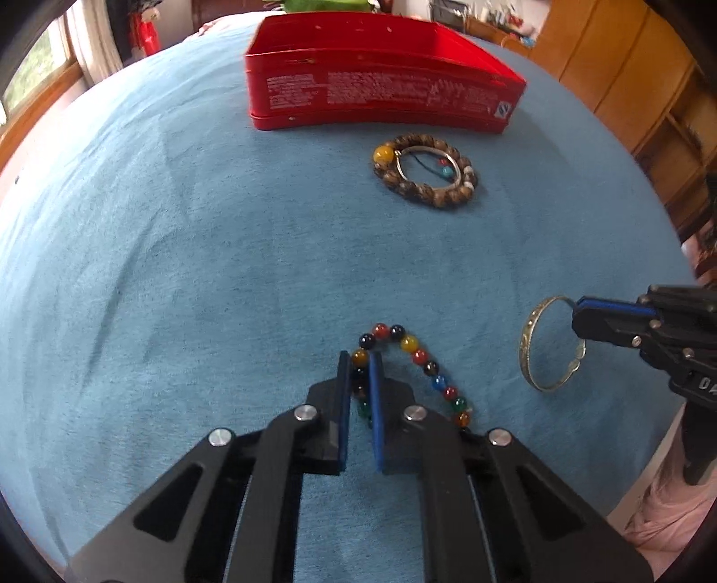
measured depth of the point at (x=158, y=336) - 5 in
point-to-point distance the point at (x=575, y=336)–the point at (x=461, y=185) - 5 in
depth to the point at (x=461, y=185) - 7 in
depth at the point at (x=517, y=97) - 7 in
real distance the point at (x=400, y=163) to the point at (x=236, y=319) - 6 in
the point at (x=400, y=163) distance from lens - 7 in
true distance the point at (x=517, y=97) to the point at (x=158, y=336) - 13 in
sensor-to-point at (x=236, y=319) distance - 5 in
